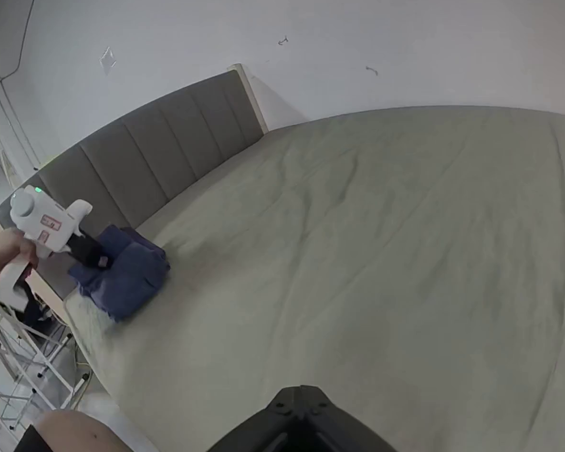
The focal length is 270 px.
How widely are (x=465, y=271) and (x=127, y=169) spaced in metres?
0.937

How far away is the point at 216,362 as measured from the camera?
0.870 feet

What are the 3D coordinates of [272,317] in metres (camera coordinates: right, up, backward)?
(-0.012, -0.102, -0.291)

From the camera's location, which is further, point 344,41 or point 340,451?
point 344,41

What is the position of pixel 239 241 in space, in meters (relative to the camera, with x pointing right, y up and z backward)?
(-0.074, -0.026, -0.466)

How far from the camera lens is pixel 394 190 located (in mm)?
428

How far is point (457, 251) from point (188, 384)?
343 mm

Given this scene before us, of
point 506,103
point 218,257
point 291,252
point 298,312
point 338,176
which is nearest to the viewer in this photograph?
point 298,312

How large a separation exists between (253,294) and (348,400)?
0.186 meters

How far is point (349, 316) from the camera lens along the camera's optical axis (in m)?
0.255

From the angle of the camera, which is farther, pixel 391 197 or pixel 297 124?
pixel 297 124

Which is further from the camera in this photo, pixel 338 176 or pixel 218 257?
pixel 338 176

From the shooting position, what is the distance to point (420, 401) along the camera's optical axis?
158 millimetres

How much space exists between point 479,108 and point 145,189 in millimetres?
1171

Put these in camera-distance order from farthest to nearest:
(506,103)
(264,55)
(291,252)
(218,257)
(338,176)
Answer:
(264,55), (506,103), (338,176), (218,257), (291,252)

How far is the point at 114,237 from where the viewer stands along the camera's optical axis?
436 mm

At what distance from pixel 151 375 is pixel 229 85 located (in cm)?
119.8

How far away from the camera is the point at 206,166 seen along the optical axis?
106.1 cm

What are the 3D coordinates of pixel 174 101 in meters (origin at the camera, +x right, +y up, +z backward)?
(-0.410, 0.490, -0.936)

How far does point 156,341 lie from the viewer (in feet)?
1.078

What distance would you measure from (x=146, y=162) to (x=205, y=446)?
89.6 centimetres

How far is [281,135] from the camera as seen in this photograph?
113.0 cm

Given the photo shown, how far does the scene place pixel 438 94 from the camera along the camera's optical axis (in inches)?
33.44
